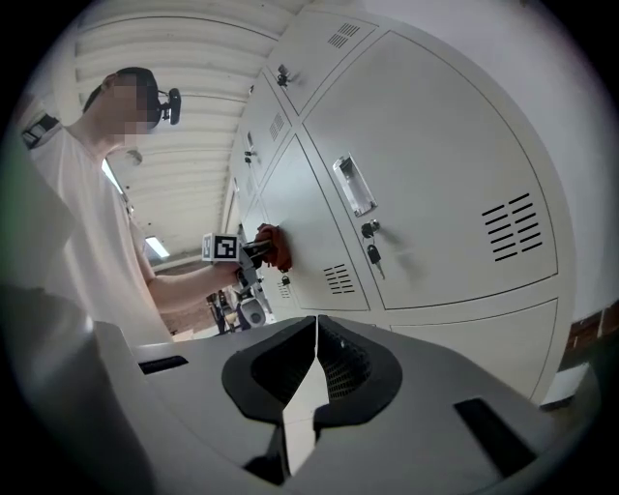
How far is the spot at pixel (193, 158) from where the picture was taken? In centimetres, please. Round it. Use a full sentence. From the lens, the spot at pixel (193, 158) is about 146 centimetres away.
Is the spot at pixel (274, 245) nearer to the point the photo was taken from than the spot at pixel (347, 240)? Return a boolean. false
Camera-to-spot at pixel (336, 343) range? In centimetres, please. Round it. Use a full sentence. From the look of it, the spot at pixel (336, 343) is 8 centimetres from the camera.
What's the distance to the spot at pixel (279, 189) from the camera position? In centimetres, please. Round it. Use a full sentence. The spot at pixel (279, 189) appears at a camera distance of 39 centimetres.
